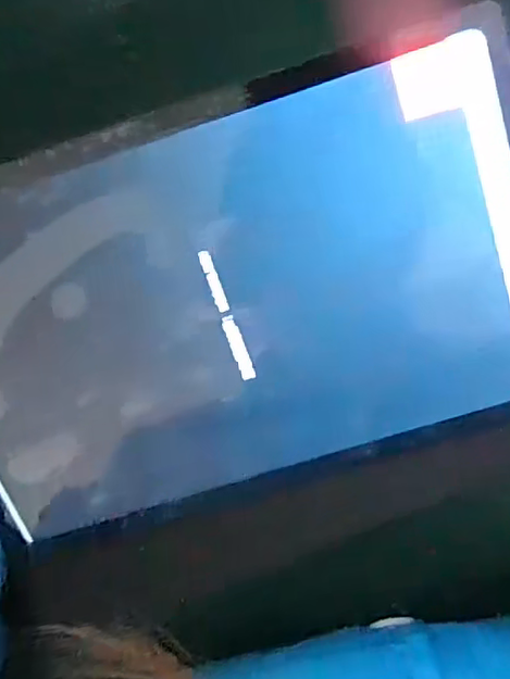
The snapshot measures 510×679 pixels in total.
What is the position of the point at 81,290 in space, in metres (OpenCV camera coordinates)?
(-0.063, -0.019, 0.238)

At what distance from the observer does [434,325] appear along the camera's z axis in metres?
0.237

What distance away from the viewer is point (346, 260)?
232 millimetres

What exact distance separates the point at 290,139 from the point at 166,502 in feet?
0.493

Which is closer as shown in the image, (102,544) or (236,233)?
(236,233)

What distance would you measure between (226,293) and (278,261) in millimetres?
23

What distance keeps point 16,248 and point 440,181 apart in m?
0.150

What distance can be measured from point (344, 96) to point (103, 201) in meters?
0.089

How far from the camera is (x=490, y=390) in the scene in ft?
0.797

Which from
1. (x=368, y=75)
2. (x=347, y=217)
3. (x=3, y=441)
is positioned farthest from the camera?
(x=3, y=441)

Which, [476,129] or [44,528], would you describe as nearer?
[476,129]

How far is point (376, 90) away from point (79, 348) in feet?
0.469

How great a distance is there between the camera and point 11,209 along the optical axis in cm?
22.5

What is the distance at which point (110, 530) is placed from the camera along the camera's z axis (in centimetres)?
26.5

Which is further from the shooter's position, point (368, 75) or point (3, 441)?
point (3, 441)

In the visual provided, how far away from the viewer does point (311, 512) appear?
264 mm

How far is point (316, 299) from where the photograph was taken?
0.236 m

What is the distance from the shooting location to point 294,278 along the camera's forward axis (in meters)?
0.234

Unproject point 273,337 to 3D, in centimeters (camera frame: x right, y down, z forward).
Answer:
(0.7, -0.2, 24.1)

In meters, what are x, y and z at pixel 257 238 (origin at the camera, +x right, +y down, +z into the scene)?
(0.001, -0.037, 0.229)

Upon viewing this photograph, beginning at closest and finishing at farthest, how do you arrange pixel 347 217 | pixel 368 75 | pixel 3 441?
pixel 368 75, pixel 347 217, pixel 3 441

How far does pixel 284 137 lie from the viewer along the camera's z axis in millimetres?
215

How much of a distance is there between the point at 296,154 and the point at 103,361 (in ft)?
0.350
